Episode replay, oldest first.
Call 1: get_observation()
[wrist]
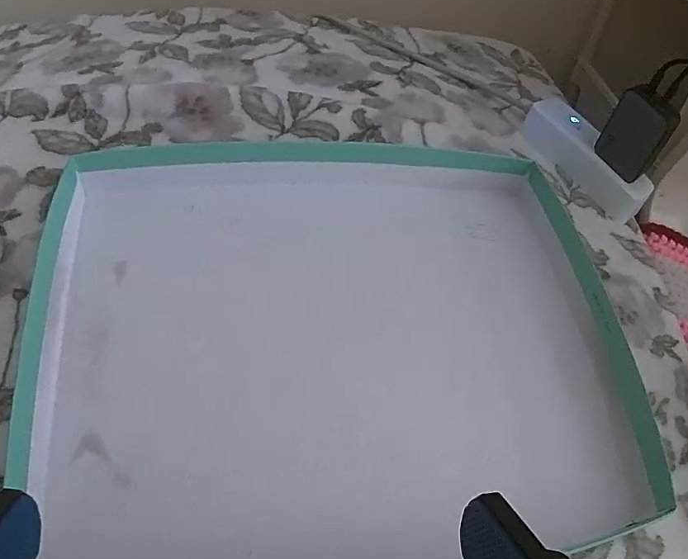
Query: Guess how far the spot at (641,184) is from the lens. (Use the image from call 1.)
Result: approx. 34.9 centimeters
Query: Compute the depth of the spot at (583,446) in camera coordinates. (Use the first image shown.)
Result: approx. 23.1 centimeters
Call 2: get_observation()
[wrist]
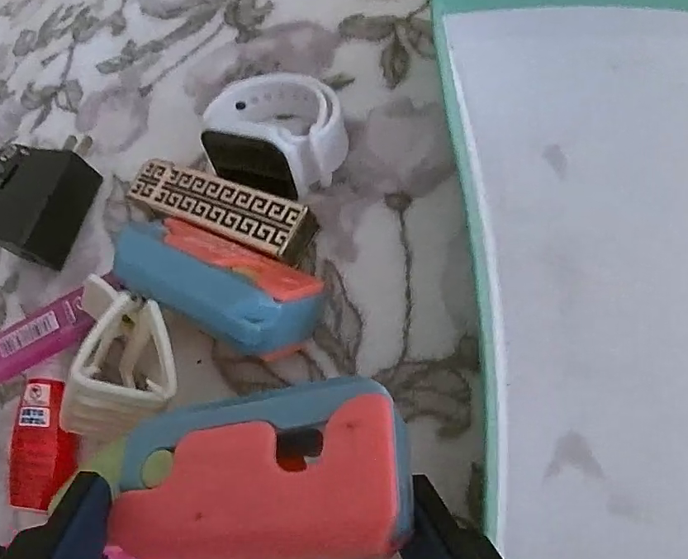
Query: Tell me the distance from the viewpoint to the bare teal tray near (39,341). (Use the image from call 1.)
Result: approx. 19.1 centimeters
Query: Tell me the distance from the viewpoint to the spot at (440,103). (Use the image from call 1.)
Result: approx. 39.6 centimeters
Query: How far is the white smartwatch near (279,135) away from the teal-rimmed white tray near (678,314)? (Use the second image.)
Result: approx. 13.8 centimeters
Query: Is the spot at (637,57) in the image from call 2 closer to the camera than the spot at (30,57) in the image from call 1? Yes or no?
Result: yes
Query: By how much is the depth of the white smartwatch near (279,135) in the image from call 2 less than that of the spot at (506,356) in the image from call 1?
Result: 9.6 centimeters
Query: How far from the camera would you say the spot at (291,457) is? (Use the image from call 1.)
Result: approx. 20.2 centimeters
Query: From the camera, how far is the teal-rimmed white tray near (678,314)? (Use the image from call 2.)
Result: approx. 13.2 centimeters
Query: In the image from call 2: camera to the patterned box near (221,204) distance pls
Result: approx. 17.6 centimeters
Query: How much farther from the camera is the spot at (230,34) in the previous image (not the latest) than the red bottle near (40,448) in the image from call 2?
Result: 26.7 centimeters
